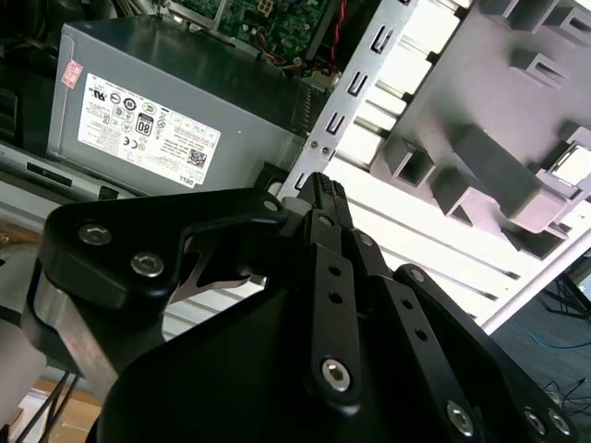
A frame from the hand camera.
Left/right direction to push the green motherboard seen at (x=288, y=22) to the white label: left.
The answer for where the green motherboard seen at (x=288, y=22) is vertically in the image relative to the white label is up.
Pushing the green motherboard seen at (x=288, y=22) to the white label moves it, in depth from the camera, closer
